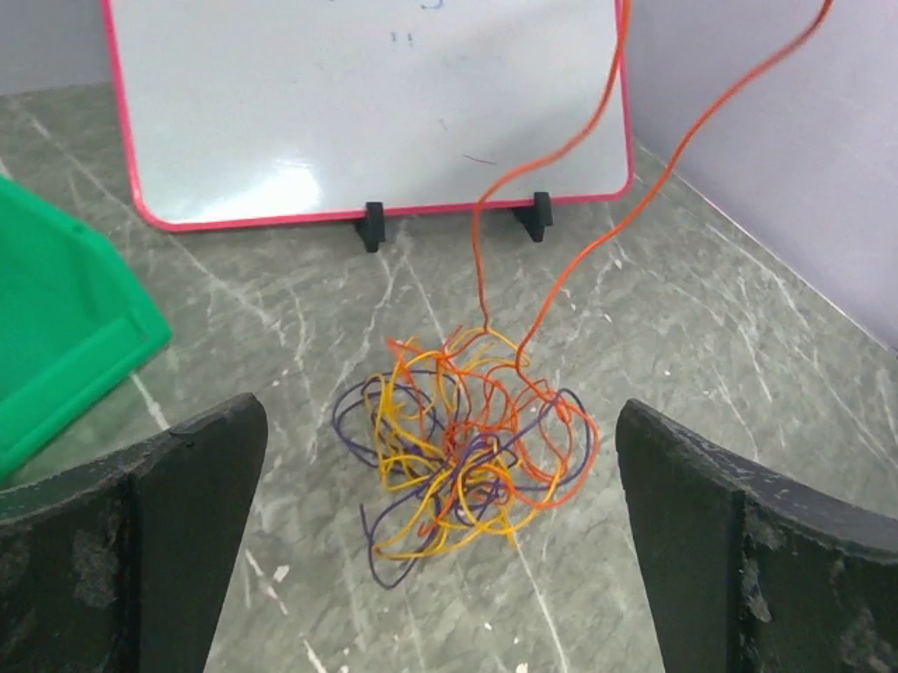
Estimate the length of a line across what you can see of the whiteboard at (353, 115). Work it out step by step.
True size ≈ 37.4 cm
Endpoints: (119, 115), (588, 115)
Size in pixels = 588 - 119 = 469 px
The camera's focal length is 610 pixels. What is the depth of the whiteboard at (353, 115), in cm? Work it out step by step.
Depth = focal length · true size / size in pixels = 610 · 37.4 / 469 = 48.6 cm
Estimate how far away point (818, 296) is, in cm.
63.1
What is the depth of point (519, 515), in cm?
38.6
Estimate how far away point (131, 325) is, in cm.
34.4
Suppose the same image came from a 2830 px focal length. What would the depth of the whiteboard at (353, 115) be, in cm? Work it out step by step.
Depth = focal length · true size / size in pixels = 2830 · 37.4 / 469 = 225.7 cm
